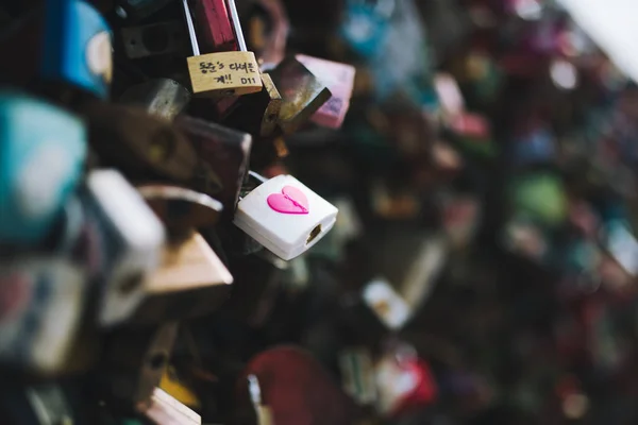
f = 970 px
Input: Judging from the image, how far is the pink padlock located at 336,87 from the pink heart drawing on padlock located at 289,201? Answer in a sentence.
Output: My estimate is 3.8 inches.
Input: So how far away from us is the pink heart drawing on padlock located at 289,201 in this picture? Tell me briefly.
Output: 17.2 inches.
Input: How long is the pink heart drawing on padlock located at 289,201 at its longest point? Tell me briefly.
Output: Somewhere around 0.7 inches.
